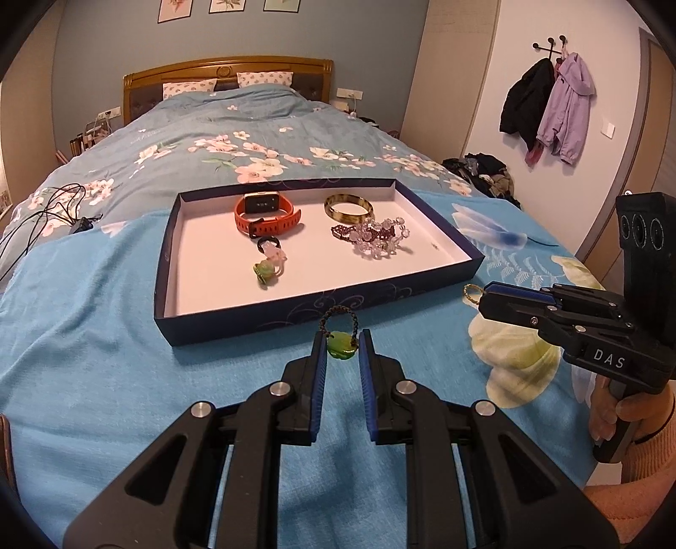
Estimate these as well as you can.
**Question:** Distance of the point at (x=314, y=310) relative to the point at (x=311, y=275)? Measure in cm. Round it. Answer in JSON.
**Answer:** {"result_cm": 5}

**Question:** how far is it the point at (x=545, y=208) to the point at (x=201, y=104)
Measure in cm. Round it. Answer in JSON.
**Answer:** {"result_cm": 232}

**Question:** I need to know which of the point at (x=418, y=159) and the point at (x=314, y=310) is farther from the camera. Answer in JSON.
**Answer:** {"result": "point at (x=418, y=159)"}

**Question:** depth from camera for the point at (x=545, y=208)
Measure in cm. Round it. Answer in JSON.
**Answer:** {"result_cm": 122}

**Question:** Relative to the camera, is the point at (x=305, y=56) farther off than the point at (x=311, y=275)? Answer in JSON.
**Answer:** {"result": true}

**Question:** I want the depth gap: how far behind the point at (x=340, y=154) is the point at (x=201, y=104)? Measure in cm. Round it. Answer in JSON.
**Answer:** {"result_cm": 44}

